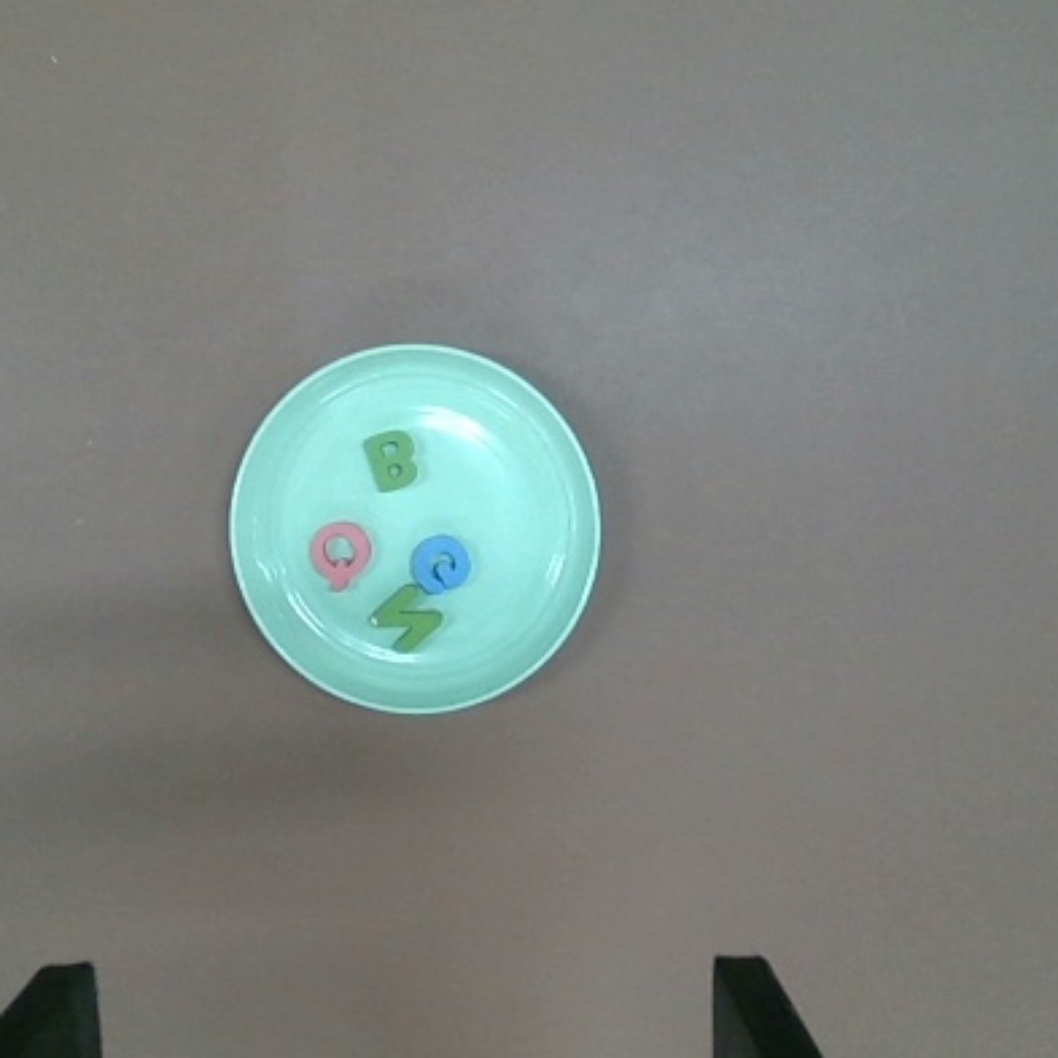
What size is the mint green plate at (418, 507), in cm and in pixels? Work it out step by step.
Physical span ≈ 19.8 cm
Edge pixels: (230, 529), (598, 529)
Span in the image = 598 - 230 = 368 px
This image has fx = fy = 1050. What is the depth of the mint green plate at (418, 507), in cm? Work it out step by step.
Distance = focal length * physical span / span in the image = 1050 * 19.8 / 368 = 56.5 cm
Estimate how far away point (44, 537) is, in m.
0.588
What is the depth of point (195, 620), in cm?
59.4
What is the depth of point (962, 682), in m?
0.591
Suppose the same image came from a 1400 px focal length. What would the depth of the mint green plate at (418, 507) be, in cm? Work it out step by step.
Distance = focal length * physical span / span in the image = 1400 * 19.8 / 368 = 75.3 cm
